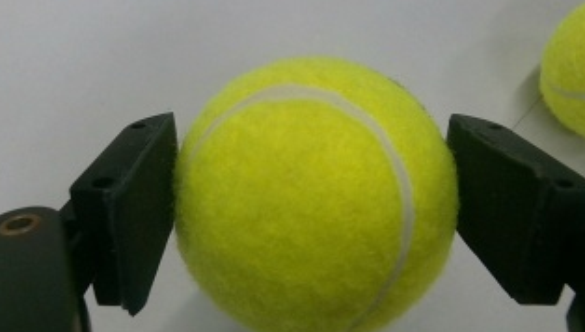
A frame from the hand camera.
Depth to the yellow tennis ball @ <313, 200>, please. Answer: 8.0 centimetres
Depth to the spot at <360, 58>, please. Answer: 20.7 centimetres
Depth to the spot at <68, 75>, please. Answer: 19.3 centimetres
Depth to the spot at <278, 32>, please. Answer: 20.9 centimetres
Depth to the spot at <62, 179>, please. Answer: 17.4 centimetres
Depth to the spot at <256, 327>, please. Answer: 9.4 centimetres
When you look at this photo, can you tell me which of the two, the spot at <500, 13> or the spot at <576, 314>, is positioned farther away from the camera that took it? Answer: the spot at <500, 13>
